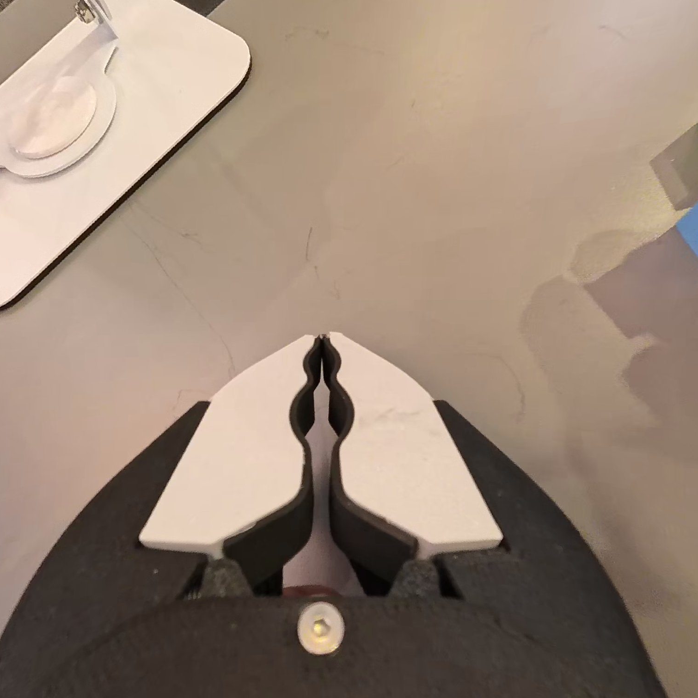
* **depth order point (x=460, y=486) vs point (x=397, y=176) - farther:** point (x=397, y=176)
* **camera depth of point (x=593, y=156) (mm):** 174
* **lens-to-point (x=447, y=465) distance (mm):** 77
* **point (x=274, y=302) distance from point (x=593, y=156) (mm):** 153
